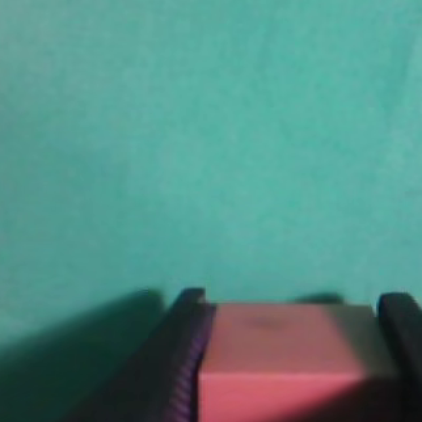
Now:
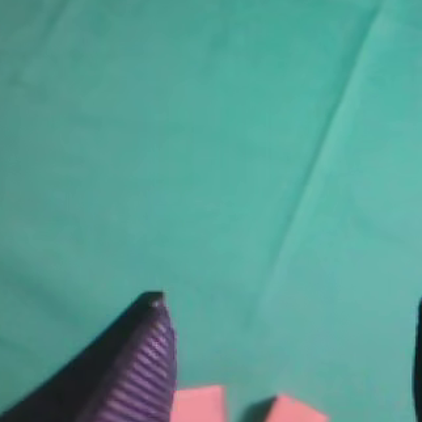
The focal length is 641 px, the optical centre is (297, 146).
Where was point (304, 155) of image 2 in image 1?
out of view
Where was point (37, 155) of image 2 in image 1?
out of view
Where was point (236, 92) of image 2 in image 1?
out of view
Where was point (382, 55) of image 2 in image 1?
out of view
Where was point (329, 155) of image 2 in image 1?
out of view
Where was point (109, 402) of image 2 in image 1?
on the gripper
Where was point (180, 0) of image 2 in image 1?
out of view
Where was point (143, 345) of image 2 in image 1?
on the gripper
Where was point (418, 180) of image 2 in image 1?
out of view
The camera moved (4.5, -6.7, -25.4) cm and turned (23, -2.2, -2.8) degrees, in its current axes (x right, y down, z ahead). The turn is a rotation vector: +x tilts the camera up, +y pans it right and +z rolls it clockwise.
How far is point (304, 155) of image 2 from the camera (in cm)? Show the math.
Same point in image 1: out of view, so can't triangulate
Depth ≈ 43.8 cm
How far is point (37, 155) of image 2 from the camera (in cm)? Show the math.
Same point in image 1: out of view, so can't triangulate
Depth ≈ 43.2 cm
